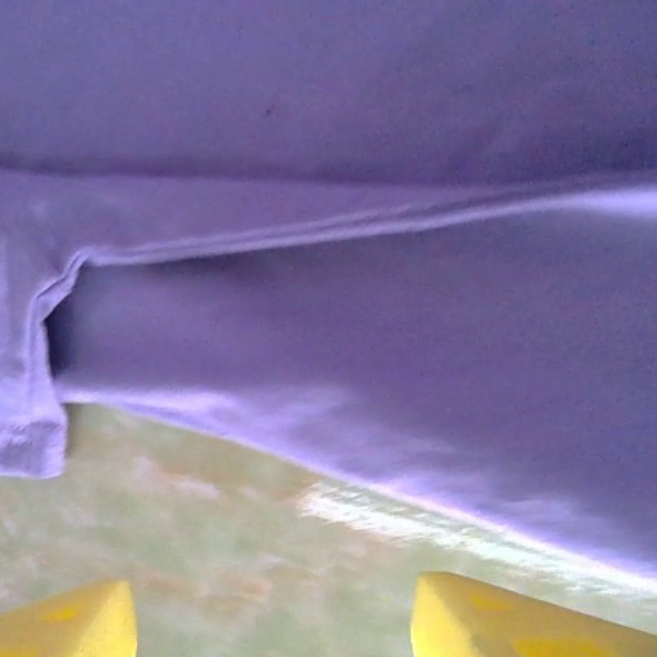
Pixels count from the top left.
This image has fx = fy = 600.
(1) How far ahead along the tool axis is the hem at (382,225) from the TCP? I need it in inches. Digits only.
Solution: 3.2
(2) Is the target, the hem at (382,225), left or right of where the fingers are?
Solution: right
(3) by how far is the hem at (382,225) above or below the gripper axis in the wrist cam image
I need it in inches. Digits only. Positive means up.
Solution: 1.7
